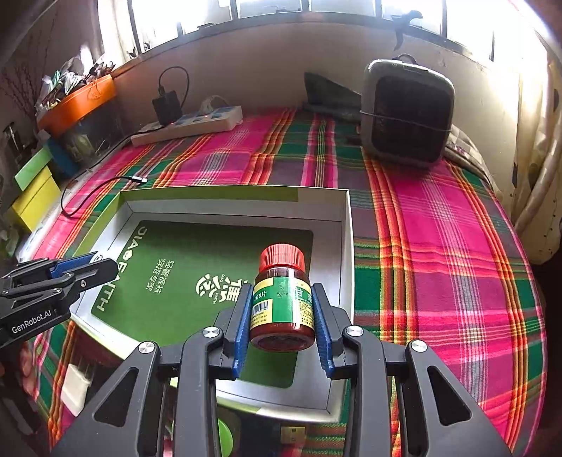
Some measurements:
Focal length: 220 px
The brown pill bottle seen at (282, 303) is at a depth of 3.7 inches.
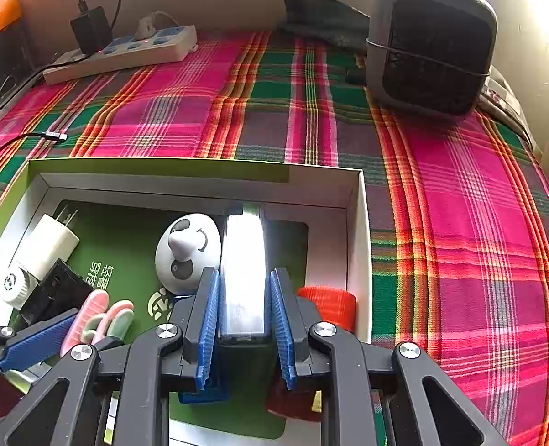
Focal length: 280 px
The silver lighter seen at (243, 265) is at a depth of 4.9 inches.
